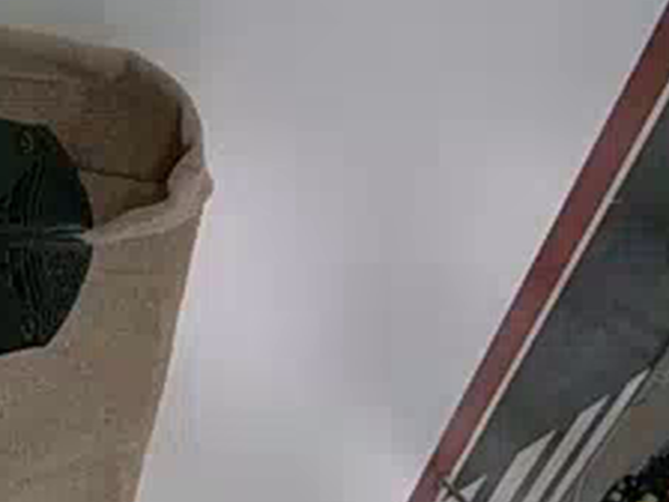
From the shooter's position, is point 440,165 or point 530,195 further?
point 530,195

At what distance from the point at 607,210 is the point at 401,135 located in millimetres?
3068

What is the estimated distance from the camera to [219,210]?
11.53 inches

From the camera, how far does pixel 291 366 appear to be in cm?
40.9

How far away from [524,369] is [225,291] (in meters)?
3.568

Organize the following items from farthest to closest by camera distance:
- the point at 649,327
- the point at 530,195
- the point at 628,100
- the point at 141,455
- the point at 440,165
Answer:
the point at 649,327 → the point at 628,100 → the point at 530,195 → the point at 440,165 → the point at 141,455

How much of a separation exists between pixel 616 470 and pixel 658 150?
6287 millimetres

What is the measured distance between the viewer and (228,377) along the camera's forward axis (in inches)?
14.69

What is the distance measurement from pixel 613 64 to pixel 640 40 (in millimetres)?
32

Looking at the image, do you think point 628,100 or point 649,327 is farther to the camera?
point 649,327

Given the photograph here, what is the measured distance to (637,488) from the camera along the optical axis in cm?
897.2

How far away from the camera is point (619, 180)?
3.001m

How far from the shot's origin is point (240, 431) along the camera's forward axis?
414 millimetres

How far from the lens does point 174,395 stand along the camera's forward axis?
349 mm

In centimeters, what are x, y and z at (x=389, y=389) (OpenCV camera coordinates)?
(4.3, 11.1, 52.2)

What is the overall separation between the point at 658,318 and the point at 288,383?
214.47 inches

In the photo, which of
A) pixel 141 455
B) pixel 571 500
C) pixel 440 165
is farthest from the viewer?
pixel 571 500

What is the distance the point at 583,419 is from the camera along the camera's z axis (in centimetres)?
543.8

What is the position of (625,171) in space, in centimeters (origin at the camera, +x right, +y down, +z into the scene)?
(132.9, -36.4, 300.1)

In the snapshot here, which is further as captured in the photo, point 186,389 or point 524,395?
point 524,395

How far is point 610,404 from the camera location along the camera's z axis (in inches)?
229.73

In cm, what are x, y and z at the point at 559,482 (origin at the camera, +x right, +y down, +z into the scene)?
(212.1, 218.8, 622.8)

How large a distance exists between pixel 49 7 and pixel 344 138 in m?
0.160
